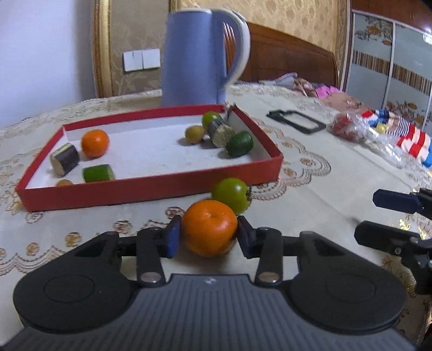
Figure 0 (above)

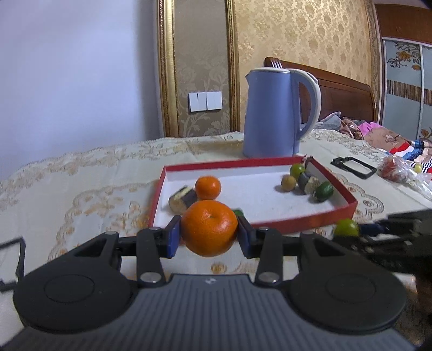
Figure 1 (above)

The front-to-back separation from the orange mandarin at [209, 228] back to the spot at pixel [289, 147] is 0.342 metres.
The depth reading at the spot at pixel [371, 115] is 1.760 metres.
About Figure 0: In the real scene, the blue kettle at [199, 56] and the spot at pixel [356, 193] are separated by 0.360 metres, point to point.
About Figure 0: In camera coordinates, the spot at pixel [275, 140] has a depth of 0.329 metres.
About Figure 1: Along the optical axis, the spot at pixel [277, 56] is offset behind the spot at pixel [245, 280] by 1.033 metres.
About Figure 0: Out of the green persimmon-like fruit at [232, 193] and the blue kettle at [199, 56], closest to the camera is the green persimmon-like fruit.
